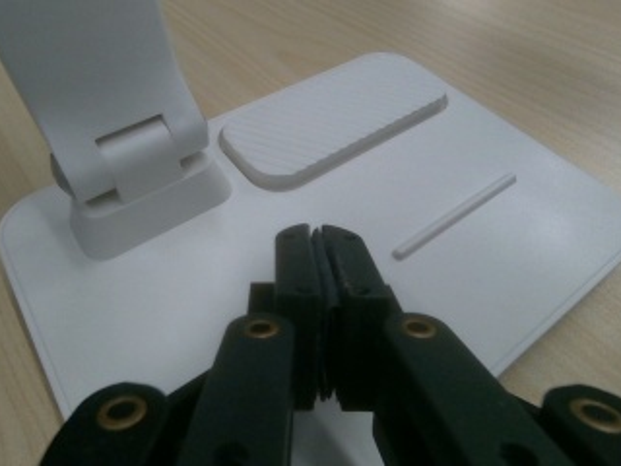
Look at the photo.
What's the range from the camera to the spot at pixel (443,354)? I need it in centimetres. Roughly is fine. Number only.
6
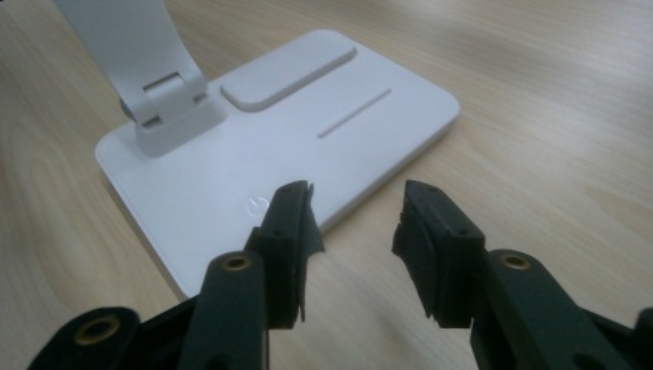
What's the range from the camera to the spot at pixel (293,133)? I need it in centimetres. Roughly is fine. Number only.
17
